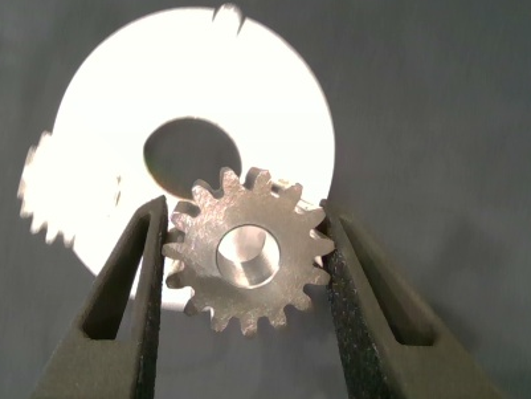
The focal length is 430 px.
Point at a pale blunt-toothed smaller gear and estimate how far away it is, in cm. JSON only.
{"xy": [233, 251], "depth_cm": 11.6}
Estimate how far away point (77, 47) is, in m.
0.218
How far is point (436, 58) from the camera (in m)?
0.226
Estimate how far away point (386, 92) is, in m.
0.225
